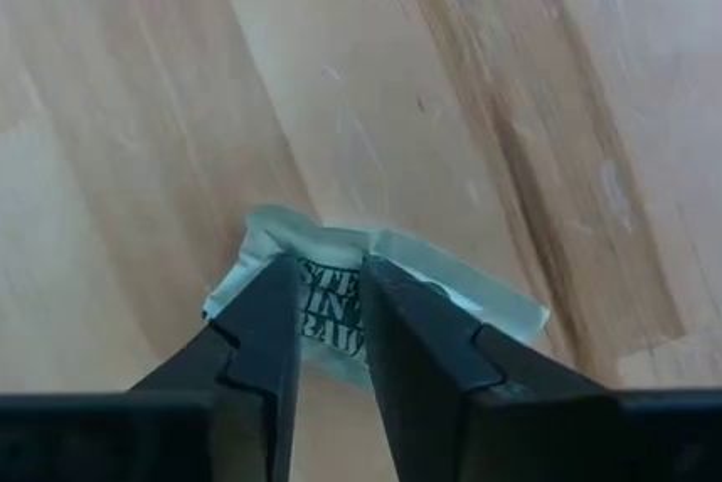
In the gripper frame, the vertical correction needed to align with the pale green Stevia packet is 0.9 cm up.
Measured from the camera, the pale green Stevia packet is 10.4 cm away.
